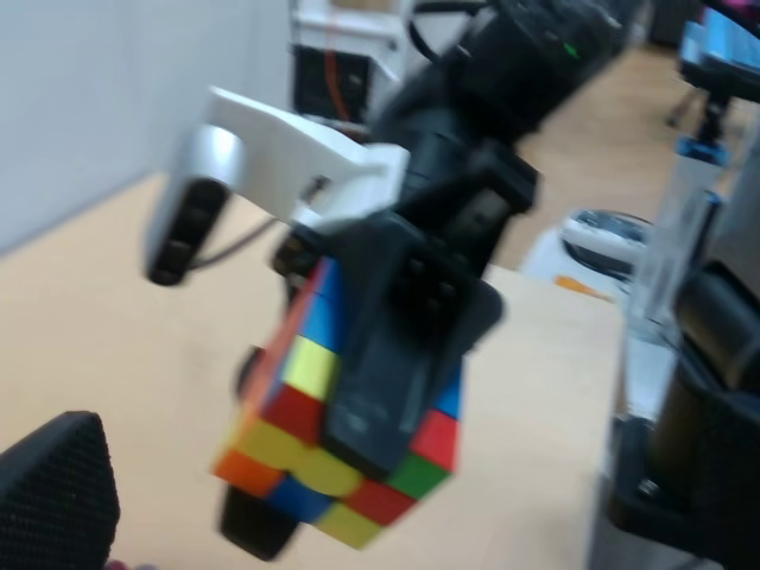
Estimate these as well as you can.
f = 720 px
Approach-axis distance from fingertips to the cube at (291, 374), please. That'd be 0.058 m.
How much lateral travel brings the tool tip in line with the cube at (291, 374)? 0.026 m left, roughly.
